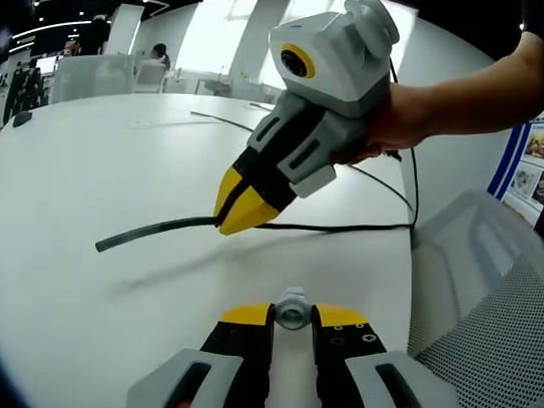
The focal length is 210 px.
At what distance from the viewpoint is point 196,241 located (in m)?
0.19

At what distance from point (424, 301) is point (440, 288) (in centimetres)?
3.5

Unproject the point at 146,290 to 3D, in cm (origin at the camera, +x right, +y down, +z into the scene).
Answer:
(-9.3, 6.1, 12.6)

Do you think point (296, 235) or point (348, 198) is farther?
point (348, 198)

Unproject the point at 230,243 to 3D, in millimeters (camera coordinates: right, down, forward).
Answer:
(-40, 37, 199)

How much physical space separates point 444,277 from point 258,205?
28.7 cm

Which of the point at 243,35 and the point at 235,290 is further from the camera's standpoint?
the point at 243,35

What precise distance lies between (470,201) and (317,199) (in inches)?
11.52

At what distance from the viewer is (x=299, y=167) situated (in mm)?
145

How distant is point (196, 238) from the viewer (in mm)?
190

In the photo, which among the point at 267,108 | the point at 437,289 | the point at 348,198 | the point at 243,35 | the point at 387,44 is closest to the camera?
the point at 387,44

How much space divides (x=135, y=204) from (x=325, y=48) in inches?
8.81

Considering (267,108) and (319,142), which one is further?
(267,108)

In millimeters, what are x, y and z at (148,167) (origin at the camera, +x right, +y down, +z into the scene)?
(-180, -52, 267)

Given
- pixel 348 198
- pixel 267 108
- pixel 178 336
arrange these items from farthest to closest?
1. pixel 267 108
2. pixel 348 198
3. pixel 178 336

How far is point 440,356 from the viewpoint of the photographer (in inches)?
4.31

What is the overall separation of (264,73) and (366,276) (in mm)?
3449

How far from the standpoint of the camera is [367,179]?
1.860 feet

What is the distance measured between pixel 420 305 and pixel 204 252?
26.5 centimetres

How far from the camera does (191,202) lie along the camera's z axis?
0.766 ft

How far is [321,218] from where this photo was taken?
0.962 feet

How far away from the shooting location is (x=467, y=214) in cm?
25.4

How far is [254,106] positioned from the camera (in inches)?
49.87
